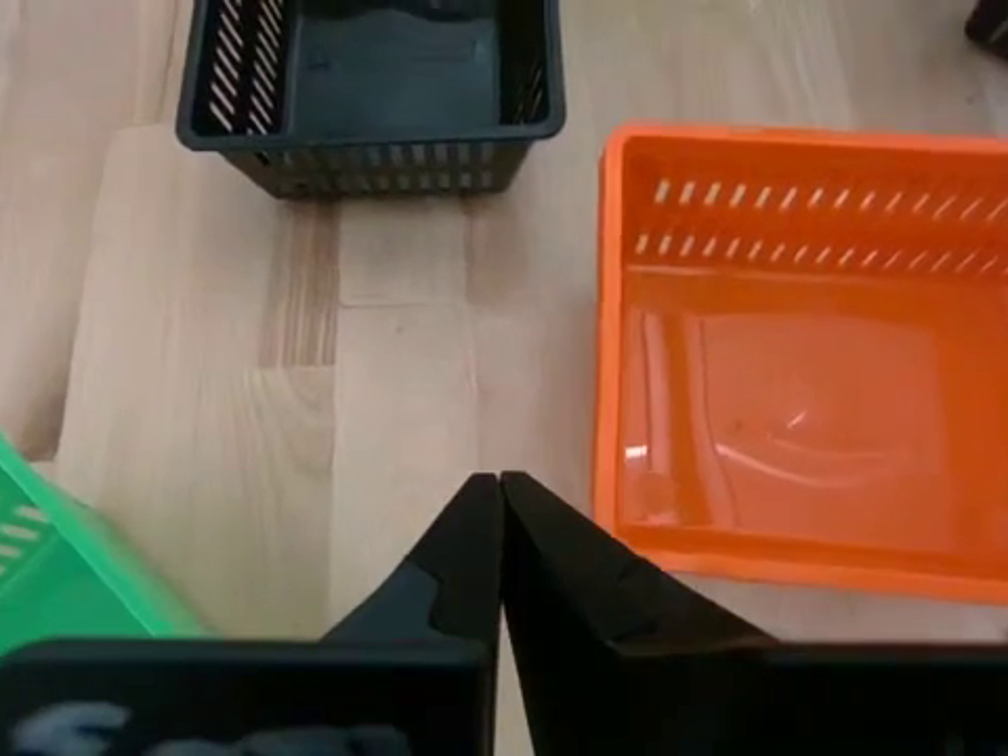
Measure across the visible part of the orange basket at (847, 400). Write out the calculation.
Real size ≈ 11.0 cm
Edge pixels: (843, 586), (856, 135)
Size in pixels = √((856 - 843)² + (586 - 135)²) = 451 px
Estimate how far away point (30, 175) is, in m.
0.26
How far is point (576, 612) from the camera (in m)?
0.07
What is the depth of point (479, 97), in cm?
25.0
